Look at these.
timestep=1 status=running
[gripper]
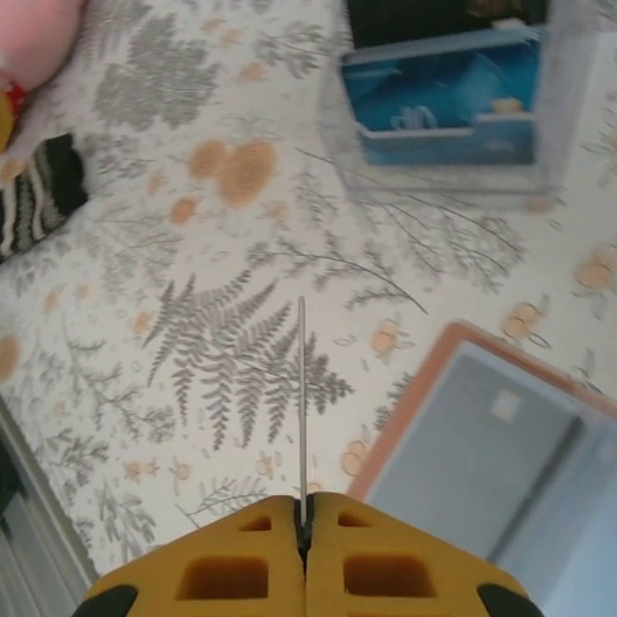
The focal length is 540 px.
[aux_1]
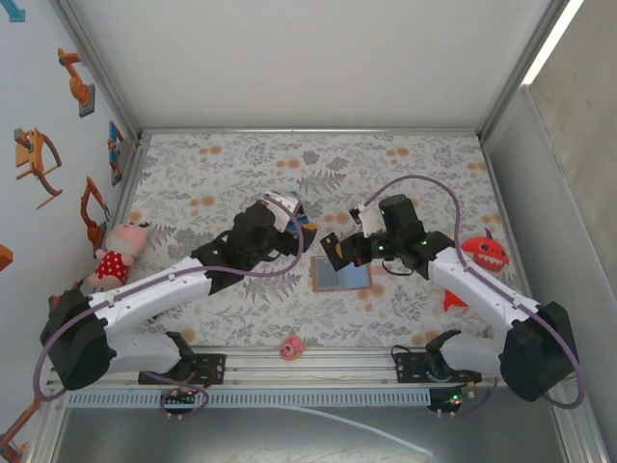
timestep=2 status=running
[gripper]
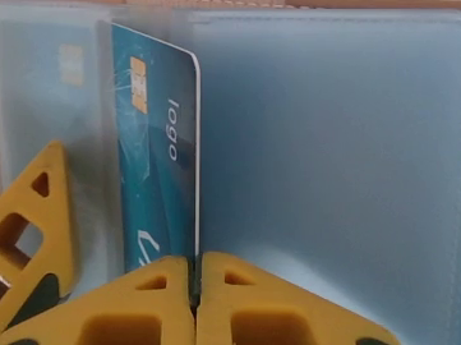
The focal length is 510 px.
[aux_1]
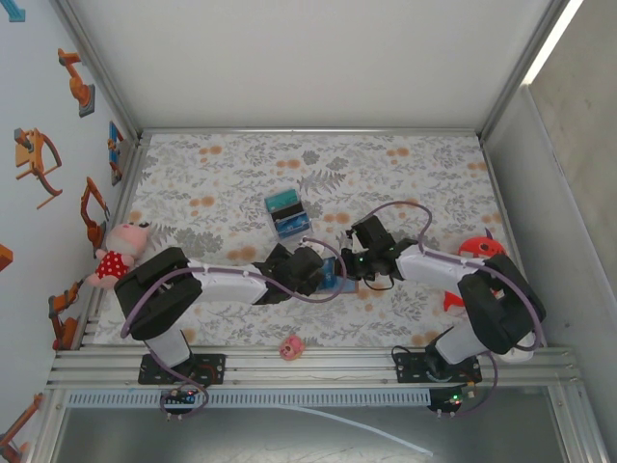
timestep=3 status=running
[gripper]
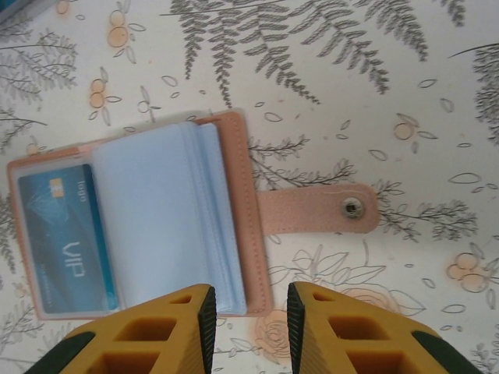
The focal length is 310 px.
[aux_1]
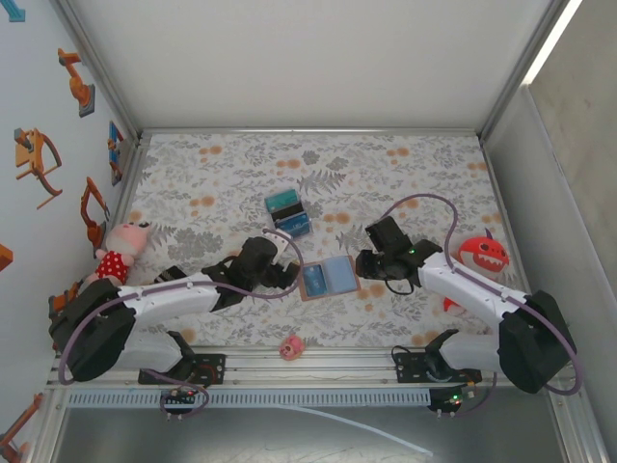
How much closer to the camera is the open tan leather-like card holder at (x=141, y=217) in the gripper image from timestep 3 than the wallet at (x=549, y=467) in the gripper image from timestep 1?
38 mm
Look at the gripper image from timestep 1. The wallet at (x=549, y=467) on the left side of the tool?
no
